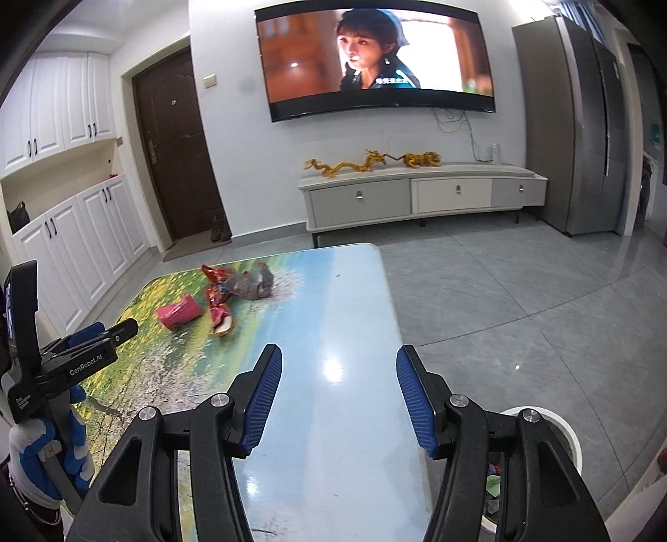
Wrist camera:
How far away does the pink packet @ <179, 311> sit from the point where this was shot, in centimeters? 36.1 centimeters
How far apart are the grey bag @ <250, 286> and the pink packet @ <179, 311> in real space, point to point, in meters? 0.130 meters
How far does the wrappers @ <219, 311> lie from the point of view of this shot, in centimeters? 33.5 centimeters
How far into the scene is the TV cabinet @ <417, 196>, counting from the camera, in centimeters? 142.8 centimeters
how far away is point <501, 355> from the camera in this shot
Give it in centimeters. 73.0 centimeters
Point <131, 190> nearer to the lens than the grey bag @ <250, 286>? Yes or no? No
